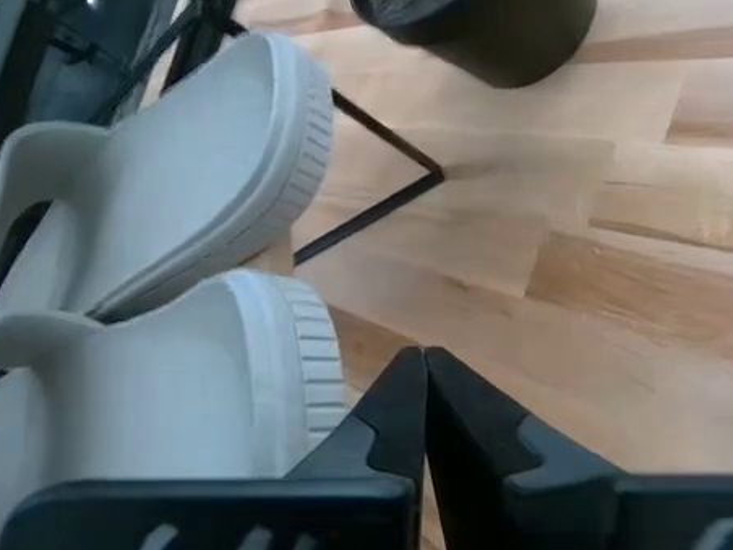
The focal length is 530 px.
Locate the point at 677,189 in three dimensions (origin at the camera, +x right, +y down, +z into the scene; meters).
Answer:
(0.146, -0.040, 0.243)

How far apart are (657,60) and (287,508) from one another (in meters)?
0.303

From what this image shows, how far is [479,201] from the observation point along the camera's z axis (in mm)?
317

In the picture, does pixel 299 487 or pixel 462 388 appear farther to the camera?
pixel 462 388

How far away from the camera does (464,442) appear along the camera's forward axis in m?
0.071

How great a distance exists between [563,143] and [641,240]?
73mm

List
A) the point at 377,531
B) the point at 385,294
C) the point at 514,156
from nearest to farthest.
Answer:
the point at 377,531 < the point at 514,156 < the point at 385,294

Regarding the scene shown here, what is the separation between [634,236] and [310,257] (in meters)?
0.233

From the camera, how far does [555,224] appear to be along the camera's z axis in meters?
0.280

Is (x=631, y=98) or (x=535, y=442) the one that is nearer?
(x=535, y=442)

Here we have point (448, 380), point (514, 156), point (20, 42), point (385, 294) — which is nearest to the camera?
point (448, 380)

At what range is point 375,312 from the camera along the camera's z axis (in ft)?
1.145

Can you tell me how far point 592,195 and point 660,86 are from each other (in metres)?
0.062

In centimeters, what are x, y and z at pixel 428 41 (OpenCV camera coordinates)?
(3.1, -11.6, 26.0)

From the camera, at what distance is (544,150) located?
0.296m

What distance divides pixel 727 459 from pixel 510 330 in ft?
0.364

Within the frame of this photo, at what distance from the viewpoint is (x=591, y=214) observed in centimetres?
26.8

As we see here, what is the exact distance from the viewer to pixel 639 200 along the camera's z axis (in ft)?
0.832

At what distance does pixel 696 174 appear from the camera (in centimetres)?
23.9

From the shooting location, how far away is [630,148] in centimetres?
26.3

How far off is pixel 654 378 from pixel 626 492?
8.90 inches

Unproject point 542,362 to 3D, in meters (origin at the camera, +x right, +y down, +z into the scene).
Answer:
(0.090, 0.045, 0.266)

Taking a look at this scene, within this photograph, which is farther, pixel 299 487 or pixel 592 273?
pixel 592 273
